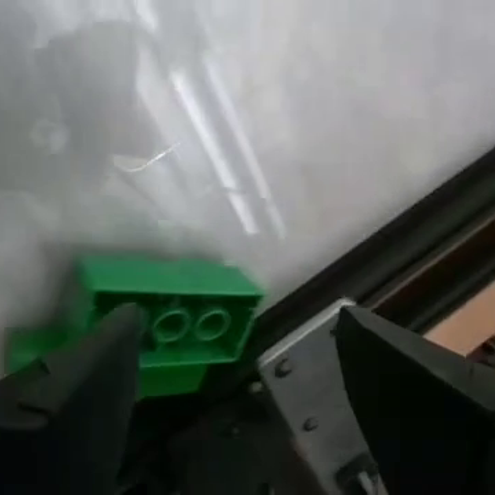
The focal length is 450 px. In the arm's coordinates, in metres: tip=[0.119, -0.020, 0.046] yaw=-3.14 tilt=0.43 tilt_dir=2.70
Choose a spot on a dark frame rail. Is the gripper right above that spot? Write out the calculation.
Dark frame rail: at (477, 193)
Going straight down, the gripper lands at: (167, 220)
Gap right in the picture: about 0.158 m
Gap up in the picture: about -0.015 m (measured parallel to the ground, though from here the point appears above the landing spot)
Picture right, in the arm's axes = (cos(yaw), sin(yaw)) = (cos(-3.14), sin(-3.14)) = (-1.000, -0.002)
Picture up, in the arm's axes = (-sin(yaw), cos(yaw)) = (0.002, -1.000)
Move = gap right * picture right + gap up * picture up = 0.158 * (-1.000, -0.002) + (-0.015) * (0.002, -1.000) = (-0.158, 0.015) m
Target = tip + move = (0.119, -0.020) + (-0.158, 0.015) = (-0.039, -0.005) m
Distance to move = sqrt((-0.158)^2 + 0.015^2) = 0.159 m
Lined up (within 0.02 m)? 0.159 >= 0.02, so no
